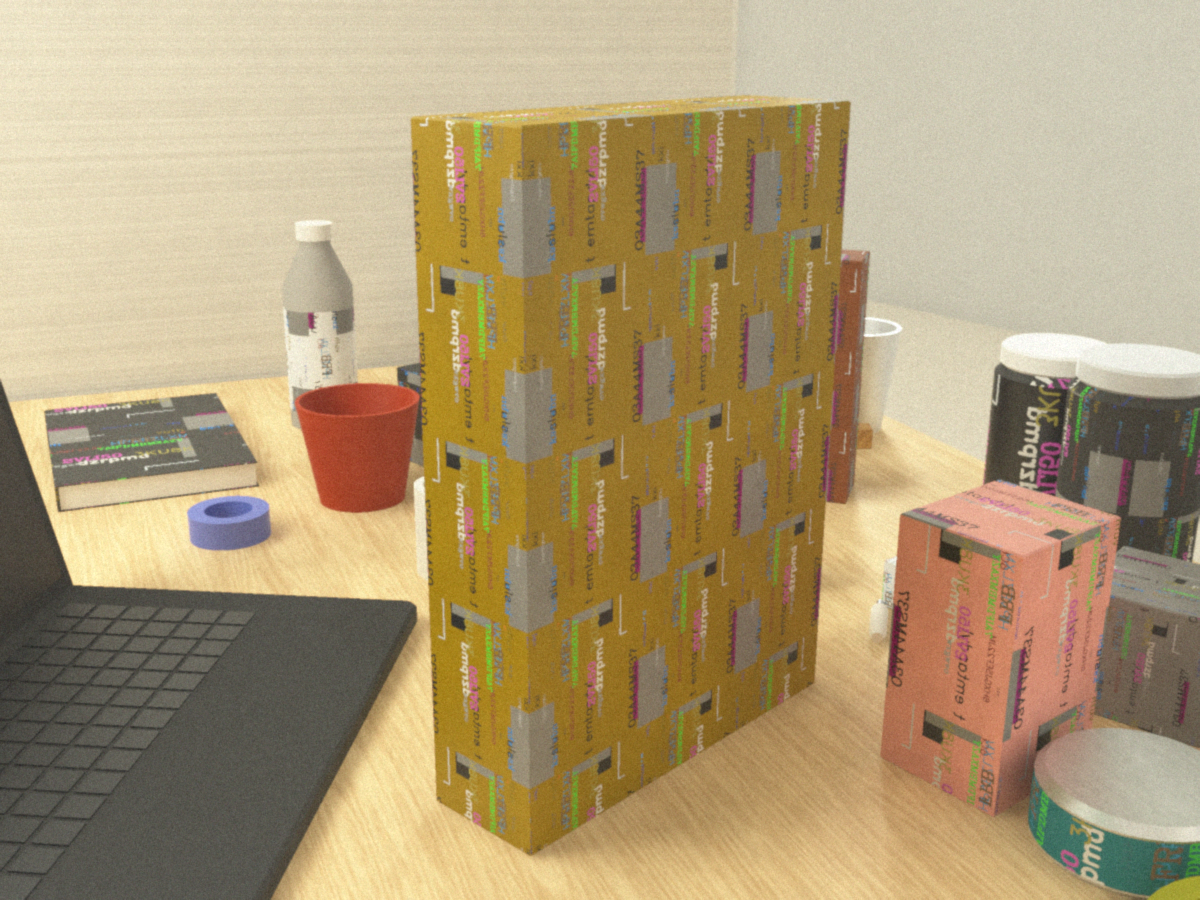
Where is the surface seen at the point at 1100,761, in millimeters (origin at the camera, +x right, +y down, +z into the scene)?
(215, 134, 571)

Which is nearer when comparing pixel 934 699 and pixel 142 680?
pixel 934 699

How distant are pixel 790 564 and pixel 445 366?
0.227m

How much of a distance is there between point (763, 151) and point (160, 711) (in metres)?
0.393

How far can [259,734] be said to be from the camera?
24.94 inches

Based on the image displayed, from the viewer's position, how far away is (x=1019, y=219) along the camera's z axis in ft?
14.331

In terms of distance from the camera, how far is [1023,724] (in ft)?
1.926

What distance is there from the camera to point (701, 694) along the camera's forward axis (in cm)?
63.1

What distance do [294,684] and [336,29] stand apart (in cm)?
76.1

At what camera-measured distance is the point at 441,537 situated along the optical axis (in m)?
0.554

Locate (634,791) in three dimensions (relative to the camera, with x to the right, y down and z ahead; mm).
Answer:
(16, 156, 607)

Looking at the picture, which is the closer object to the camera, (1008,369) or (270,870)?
(270,870)

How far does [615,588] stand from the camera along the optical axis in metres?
0.564

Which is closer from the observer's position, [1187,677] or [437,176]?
[437,176]

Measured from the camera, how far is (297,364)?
43.99 inches

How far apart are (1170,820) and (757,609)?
20.5 centimetres

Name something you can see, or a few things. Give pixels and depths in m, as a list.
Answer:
- bottle (318,315): 1.100 m

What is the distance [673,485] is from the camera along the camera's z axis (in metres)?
0.579
